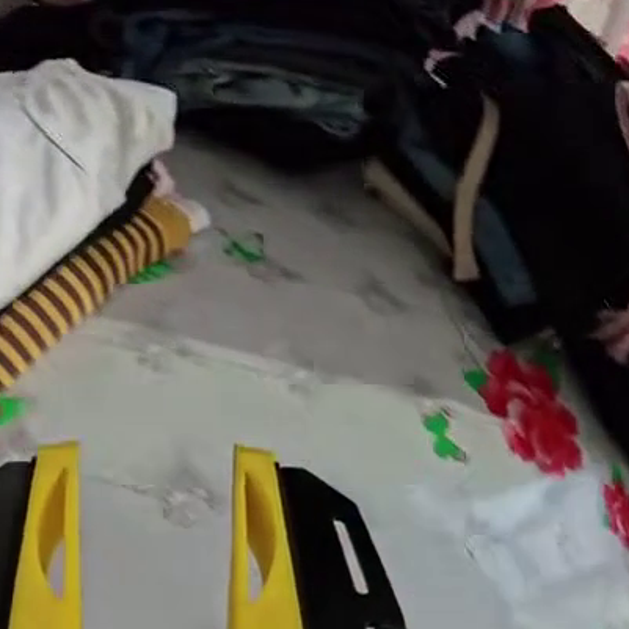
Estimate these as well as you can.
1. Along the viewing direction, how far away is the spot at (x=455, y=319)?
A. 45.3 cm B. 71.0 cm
A
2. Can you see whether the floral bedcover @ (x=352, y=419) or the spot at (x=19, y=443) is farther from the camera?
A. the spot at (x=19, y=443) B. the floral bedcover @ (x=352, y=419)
B
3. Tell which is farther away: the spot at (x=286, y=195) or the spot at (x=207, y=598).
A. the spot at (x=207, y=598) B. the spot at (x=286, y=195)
B
